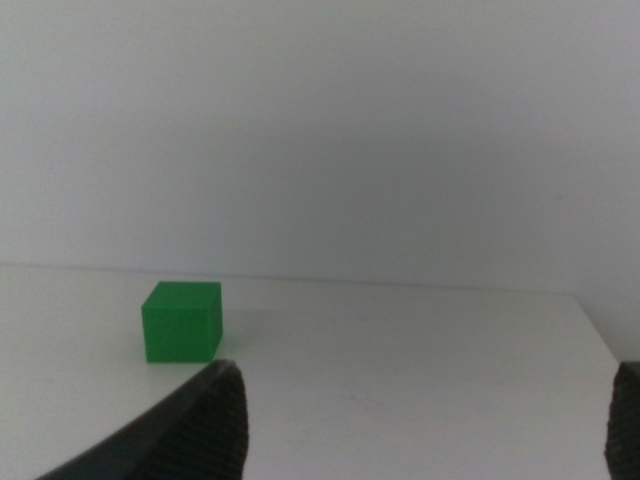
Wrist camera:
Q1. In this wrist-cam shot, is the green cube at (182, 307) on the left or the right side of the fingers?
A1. Left.

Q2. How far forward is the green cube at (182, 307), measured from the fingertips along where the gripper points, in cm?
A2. Close to 33 centimetres.

